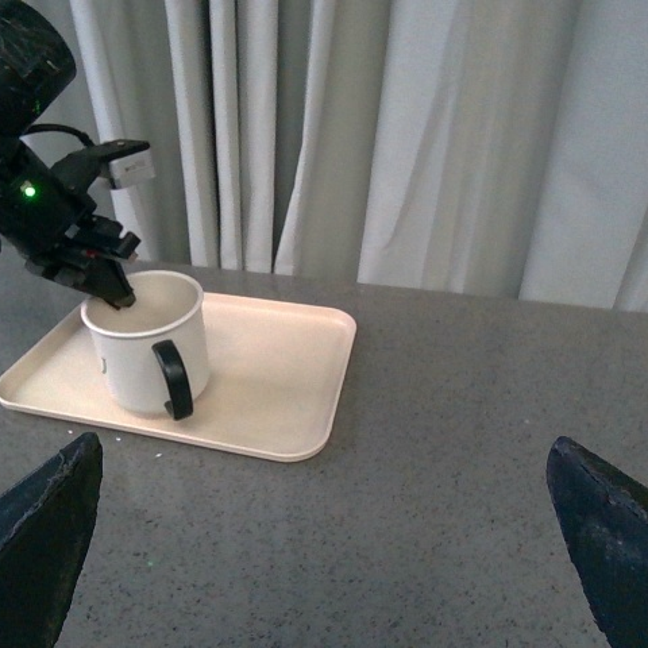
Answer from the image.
Longest side of the mug — how long?
123 mm
the mug how wide
85 mm
Range to the mug?
396 mm
